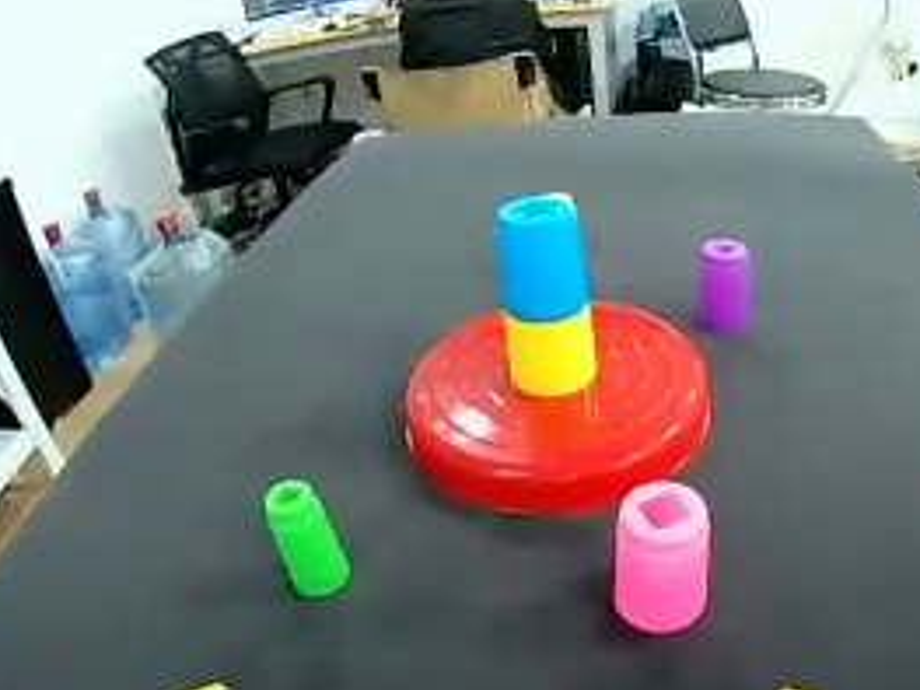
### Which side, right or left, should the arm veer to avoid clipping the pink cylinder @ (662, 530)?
left

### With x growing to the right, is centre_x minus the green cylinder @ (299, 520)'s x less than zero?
no

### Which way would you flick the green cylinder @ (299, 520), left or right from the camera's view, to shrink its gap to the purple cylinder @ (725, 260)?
right

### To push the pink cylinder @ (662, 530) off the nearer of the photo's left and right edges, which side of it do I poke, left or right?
left

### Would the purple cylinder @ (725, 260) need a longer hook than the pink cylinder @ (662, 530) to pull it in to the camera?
yes

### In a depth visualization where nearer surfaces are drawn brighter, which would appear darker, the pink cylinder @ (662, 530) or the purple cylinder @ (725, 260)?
the purple cylinder

